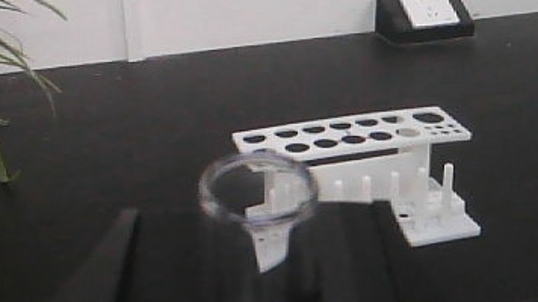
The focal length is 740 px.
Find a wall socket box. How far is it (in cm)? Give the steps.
Pixel: (428, 14)
Edge pixels: (376, 21), (466, 10)
Span in the image = √((466 - 376)² + (21 - 10)²) = 91 px
Actual span ≈ 15.6 cm
Distance = focal length × actual span / span in the image = 740 × 15.6 / 91 = 126.9 cm
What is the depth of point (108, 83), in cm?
112.7
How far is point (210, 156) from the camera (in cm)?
89.3
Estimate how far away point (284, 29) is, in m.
1.30
